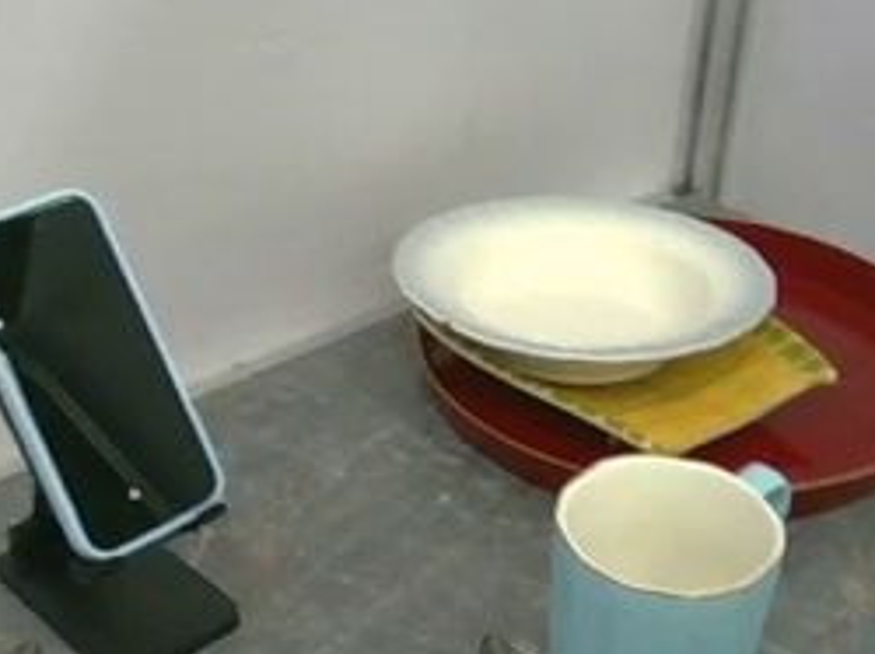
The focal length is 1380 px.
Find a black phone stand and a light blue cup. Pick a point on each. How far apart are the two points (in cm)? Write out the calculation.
Black phone stand: at (138, 613), depth ≈ 63.5 cm
Light blue cup: at (666, 543), depth ≈ 52.6 cm
Gap across the image ≈ 21.7 cm
Depth gap = 63.5 - 52.6 = 10.9 cm
Straight-line distance = sqrt(gap across the image^2 + depth gap^2) = sqrt(21.7^2 + 10.9^2) = 24.3 cm
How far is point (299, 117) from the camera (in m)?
0.788
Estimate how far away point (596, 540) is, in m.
0.525
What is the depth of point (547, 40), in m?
0.875
